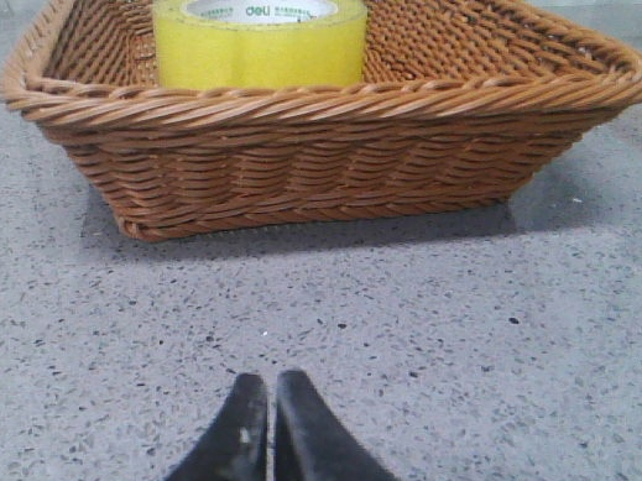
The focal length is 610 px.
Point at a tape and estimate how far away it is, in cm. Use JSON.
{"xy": [269, 43], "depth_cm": 27.2}
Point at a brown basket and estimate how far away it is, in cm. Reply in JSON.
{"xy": [478, 92], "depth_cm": 20.2}
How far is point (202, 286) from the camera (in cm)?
22.3
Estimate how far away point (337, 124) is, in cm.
20.2
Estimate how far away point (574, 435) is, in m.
0.170
